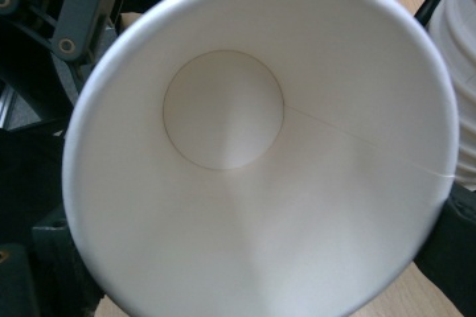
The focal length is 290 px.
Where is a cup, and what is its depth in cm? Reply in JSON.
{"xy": [257, 164], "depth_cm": 12.2}
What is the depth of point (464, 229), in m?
0.064
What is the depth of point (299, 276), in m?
0.082
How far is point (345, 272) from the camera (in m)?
0.080
